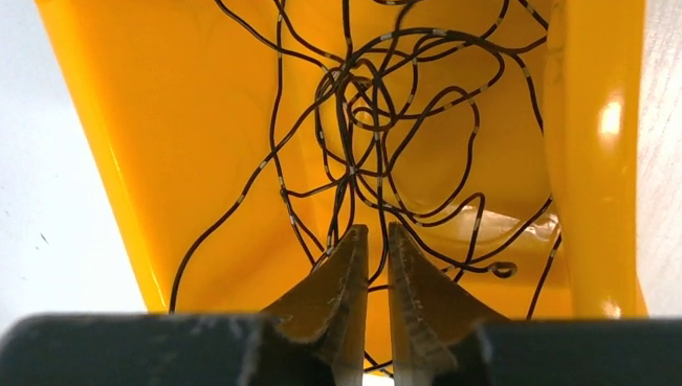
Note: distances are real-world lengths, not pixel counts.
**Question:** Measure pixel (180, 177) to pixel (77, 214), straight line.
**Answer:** Straight line: 0.167 metres.

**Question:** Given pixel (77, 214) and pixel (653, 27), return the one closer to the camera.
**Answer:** Pixel (653, 27) is nearer.

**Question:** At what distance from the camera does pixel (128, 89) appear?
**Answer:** Pixel (128, 89) sits about 0.125 metres away.

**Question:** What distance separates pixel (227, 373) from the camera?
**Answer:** Maybe 0.031 metres.

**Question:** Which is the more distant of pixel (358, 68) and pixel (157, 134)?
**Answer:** pixel (358, 68)

